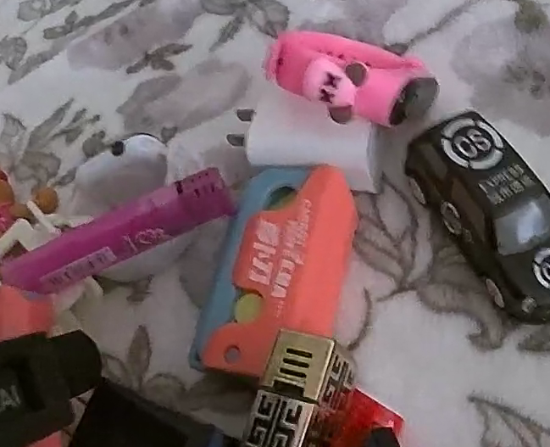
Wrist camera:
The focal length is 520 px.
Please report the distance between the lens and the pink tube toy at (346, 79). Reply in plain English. From the lens, the pink tube toy at (346, 79) is about 14.6 centimeters away.
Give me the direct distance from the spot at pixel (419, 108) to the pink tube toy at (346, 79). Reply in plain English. As the crow flies, the spot at pixel (419, 108) to the pink tube toy at (346, 79) is 3.8 centimeters.
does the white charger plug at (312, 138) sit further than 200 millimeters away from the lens No.
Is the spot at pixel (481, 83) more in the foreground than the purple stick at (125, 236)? No.
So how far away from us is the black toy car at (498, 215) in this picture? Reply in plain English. The black toy car at (498, 215) has a depth from the camera of 13.4 centimeters.
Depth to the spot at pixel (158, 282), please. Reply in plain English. The range from the camera to the spot at pixel (158, 282) is 18.9 centimeters.
